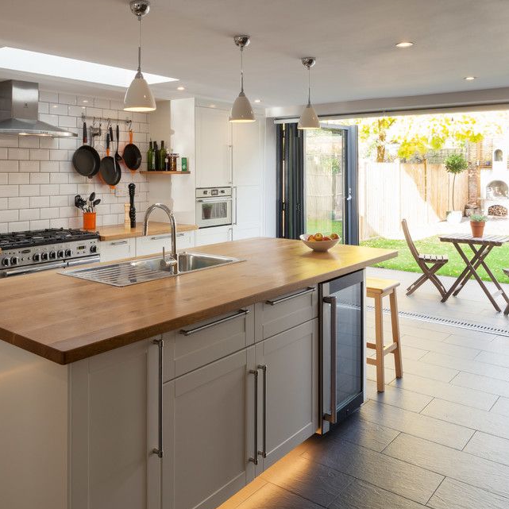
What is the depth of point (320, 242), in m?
3.48
